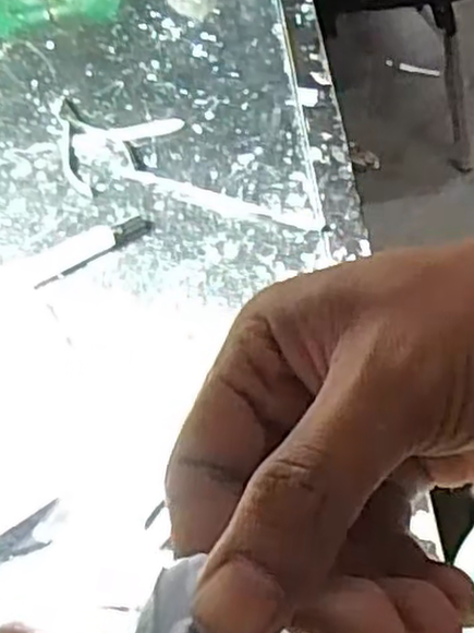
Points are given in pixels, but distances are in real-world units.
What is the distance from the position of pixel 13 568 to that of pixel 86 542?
0.044 metres

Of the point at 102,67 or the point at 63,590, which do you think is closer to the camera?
the point at 63,590

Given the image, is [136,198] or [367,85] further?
[367,85]

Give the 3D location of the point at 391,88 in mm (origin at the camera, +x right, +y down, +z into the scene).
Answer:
(314, -461, 1530)

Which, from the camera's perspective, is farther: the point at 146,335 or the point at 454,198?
the point at 454,198

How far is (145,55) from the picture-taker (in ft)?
2.229

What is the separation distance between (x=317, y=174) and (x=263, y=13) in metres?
0.193

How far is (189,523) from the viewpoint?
0.605 feet

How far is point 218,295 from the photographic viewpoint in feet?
1.816

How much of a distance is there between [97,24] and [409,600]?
0.647 meters

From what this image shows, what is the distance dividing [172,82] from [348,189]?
0.188 m

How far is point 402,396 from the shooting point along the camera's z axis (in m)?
0.169

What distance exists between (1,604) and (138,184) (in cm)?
30.1

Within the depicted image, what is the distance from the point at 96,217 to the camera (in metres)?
0.598

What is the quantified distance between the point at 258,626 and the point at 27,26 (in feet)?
2.220

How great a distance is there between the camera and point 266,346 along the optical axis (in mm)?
201

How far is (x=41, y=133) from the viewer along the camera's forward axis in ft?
2.102

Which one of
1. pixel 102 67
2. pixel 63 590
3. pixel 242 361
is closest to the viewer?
pixel 242 361

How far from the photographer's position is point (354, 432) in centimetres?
16.4

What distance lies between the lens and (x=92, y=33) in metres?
0.700

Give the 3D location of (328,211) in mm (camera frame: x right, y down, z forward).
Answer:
(69, -80, 582)

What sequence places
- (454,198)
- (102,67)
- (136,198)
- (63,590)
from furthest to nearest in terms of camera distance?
(454,198), (102,67), (136,198), (63,590)

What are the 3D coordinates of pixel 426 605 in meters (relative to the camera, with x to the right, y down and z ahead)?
(0.041, 0.061, 0.175)
